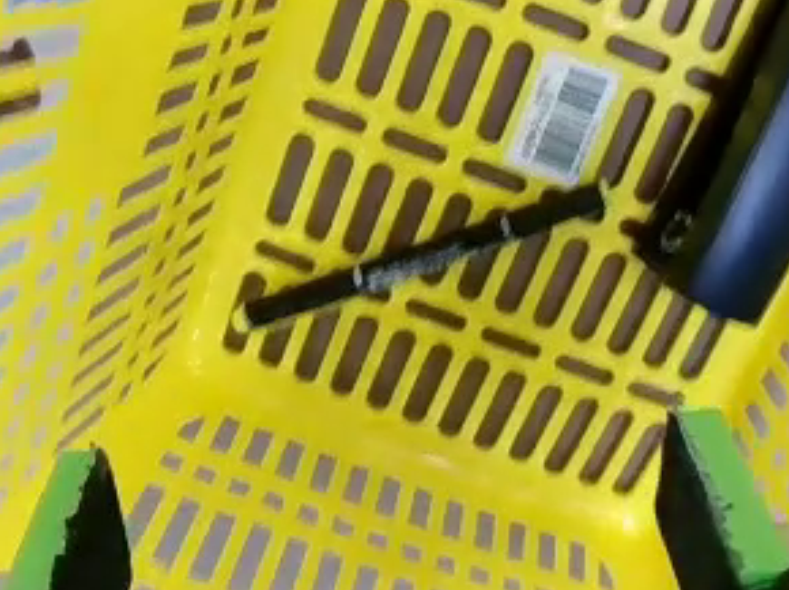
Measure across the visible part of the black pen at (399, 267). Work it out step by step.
True span ≈ 12.8 cm
Endpoints: (245, 322), (604, 196)
Span in the image = √((604 − 245)² + (322 − 196)²) = 380 px
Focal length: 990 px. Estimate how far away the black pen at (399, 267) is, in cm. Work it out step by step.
Distance = focal length × true span / span in the image = 990 × 12.8 / 380 = 33.3 cm
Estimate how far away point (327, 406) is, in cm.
34.6
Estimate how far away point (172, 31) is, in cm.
23.2
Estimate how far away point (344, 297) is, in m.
0.326
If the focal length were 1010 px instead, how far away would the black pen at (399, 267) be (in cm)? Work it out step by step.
Distance = focal length × true span / span in the image = 1010 × 12.8 / 380 = 34.0 cm
